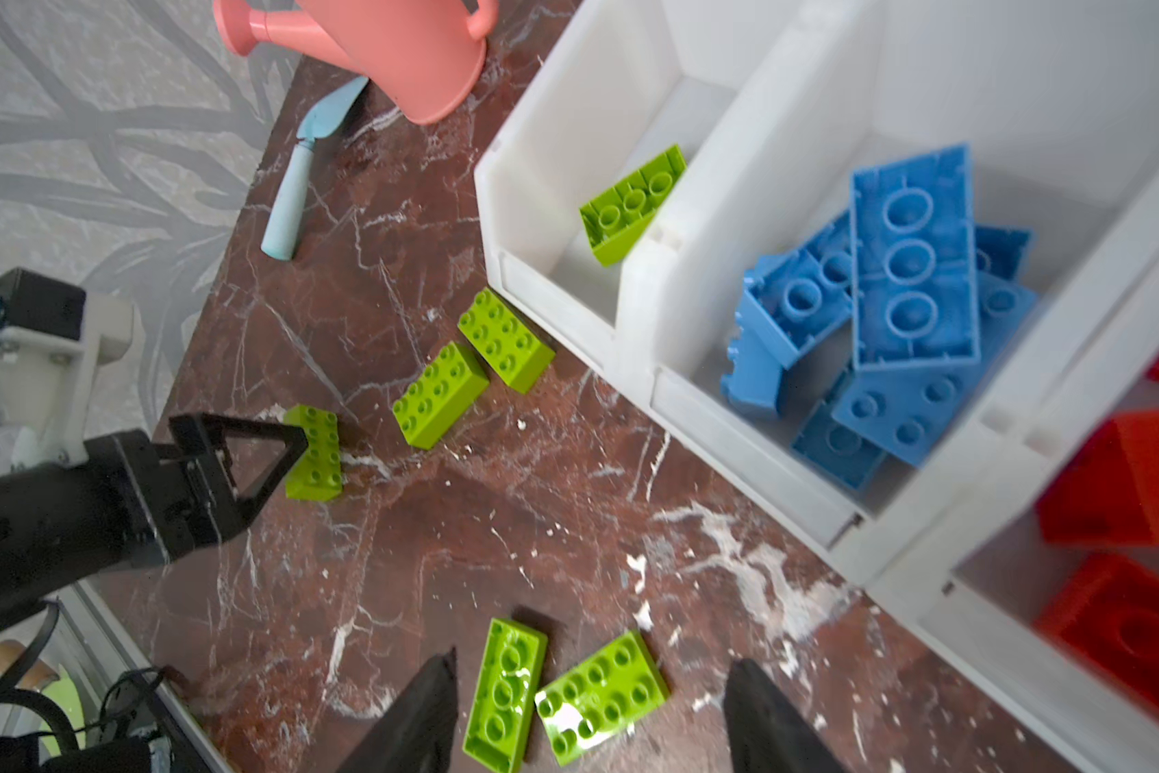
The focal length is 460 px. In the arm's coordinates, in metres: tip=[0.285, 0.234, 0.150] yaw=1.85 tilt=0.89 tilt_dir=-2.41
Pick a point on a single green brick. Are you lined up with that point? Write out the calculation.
Single green brick: pixel (631, 203)
Going straight down, the gripper lands at: (722, 616)
Error right in the image ≈ -0.027 m
Error up in the image ≈ 0.204 m
Image right, in the arm's axes = (cos(yaw), sin(yaw)) = (cos(1.85), sin(1.85)) = (-0.276, 0.961)
Image up, in the arm's axes = (-sin(yaw), cos(yaw)) = (-0.961, -0.276)
Move = error right · image right + error up · image up = -0.027 · (-0.276, 0.961) + 0.204 · (-0.961, -0.276) = (-0.189, -0.082) m
Target = tip + move = (0.285, 0.234) + (-0.189, -0.082) = (0.096, 0.152) m
Length of the move = √((-0.189)² + (-0.082)²) = 0.206 m
Lined up (within 0.02 m)? 0.206 ≥ 0.02, so no
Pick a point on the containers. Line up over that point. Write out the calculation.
Containers: pixel (763, 156)
Going straight down, the gripper lands at: (722, 616)
Error right in the image ≈ 0.046 m
Error up in the image ≈ 0.160 m
Image right, in the arm's axes = (cos(yaw), sin(yaw)) = (cos(1.85), sin(1.85)) = (-0.276, 0.961)
Image up, in the arm's axes = (-sin(yaw), cos(yaw)) = (-0.961, -0.276)
Move = error right · image right + error up · image up = 0.046 · (-0.276, 0.961) + 0.160 · (-0.961, -0.276) = (-0.166, 0.000) m
Target = tip + move = (0.285, 0.234) + (-0.166, 0.000) = (0.119, 0.234) m
Length of the move = √((-0.166)² + 0.000²) = 0.166 m
Lined up already (within 0.02 m)? 0.166 ≥ 0.02, so no
